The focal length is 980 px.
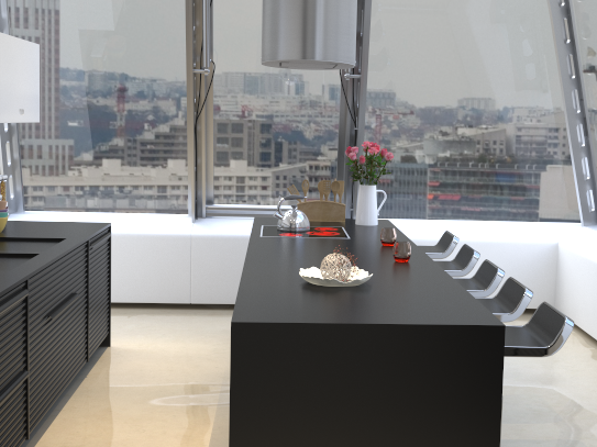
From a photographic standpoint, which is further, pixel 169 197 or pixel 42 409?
pixel 169 197

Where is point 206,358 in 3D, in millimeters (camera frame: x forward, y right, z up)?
(6489, -607, -892)

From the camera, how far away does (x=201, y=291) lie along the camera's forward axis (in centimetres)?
808

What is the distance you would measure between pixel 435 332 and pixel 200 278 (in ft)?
15.4

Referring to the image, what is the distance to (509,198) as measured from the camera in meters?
8.51

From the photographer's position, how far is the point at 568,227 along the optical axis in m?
8.36

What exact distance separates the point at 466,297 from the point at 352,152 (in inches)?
112

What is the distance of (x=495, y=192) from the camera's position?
8.49 meters

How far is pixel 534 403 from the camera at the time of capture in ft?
18.2

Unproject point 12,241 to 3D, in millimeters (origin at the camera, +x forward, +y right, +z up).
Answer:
(5770, -1656, -102)

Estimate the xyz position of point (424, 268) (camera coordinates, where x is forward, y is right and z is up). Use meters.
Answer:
(4.92, 0.64, -0.23)

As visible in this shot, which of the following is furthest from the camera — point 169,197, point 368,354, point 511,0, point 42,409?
point 169,197

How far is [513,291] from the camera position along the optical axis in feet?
14.9

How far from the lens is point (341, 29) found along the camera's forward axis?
5.84 metres

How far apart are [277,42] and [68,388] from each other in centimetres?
238

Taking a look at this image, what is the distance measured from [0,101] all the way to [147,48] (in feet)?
8.05

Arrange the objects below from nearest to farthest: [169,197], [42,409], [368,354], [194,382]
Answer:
1. [368,354]
2. [42,409]
3. [194,382]
4. [169,197]

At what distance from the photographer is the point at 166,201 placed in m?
8.48

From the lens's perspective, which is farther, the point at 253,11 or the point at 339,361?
the point at 253,11

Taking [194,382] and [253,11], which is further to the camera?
[253,11]

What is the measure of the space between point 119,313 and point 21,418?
3447 millimetres

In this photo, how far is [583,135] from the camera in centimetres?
823

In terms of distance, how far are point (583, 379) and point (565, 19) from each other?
3.21 m
